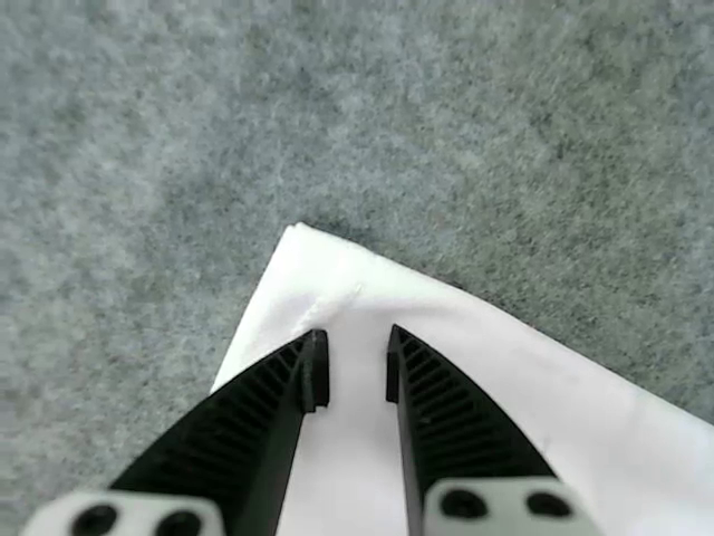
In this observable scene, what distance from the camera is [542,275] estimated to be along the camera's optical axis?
0.126m

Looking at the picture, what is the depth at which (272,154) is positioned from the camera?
114 mm

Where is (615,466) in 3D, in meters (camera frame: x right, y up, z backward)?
(0.073, -0.055, -0.138)

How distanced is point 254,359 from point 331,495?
0.040 m

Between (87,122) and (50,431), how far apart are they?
0.235 ft

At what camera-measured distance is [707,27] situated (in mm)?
117

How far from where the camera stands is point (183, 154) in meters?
0.112

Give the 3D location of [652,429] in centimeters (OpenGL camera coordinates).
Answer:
(8.4, -4.6, -13.9)

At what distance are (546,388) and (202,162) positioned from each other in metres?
0.101

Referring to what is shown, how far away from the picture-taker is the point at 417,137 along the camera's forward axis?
0.117 m

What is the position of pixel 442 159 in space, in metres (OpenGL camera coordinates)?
(0.023, 0.024, -0.118)

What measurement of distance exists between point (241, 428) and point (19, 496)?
0.231 feet

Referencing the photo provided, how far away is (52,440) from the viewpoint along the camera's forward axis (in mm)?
120

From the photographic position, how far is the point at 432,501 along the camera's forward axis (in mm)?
73

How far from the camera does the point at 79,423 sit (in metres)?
0.120

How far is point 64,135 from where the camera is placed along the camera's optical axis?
10.8cm

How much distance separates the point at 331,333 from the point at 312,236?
0.024 m

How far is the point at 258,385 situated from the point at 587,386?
0.284ft
